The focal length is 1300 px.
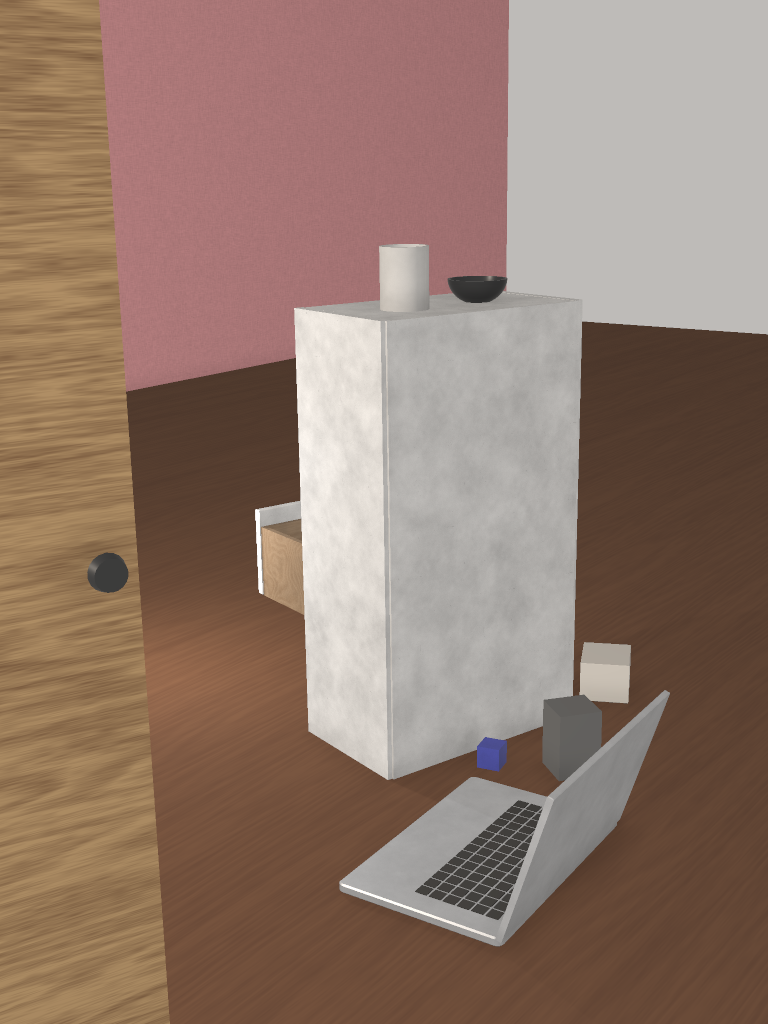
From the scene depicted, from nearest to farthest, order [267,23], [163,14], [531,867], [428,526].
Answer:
[531,867] → [428,526] → [163,14] → [267,23]

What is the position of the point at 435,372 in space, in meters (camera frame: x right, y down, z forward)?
(0.069, -0.186, 1.726)

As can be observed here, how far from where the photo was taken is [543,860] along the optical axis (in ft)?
4.699

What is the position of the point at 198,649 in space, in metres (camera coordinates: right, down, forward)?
(-0.334, 0.247, 2.330)

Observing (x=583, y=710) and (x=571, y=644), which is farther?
(x=571, y=644)

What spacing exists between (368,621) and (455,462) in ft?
0.826

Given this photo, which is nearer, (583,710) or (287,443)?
(583,710)

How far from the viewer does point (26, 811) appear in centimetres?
91.0

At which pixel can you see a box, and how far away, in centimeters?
(605, 672), 206.5 centimeters

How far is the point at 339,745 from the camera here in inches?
75.74

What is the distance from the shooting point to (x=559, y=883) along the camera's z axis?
61.27 inches

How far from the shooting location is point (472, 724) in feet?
6.247

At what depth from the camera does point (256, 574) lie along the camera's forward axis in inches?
107.98

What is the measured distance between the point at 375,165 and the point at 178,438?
2366mm

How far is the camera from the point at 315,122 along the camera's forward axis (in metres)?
5.558

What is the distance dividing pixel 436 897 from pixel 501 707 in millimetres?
460

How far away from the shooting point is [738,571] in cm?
271.1

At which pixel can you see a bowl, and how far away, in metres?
[477, 288], 1.822 metres

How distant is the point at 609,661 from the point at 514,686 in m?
0.214
